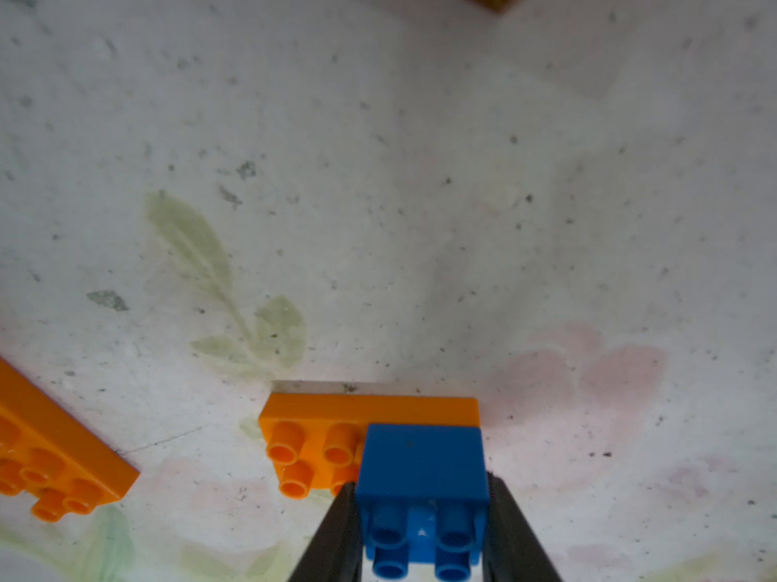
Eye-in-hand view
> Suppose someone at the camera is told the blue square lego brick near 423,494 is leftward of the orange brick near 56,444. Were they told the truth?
no
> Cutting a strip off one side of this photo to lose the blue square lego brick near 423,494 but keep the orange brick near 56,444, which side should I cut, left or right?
right
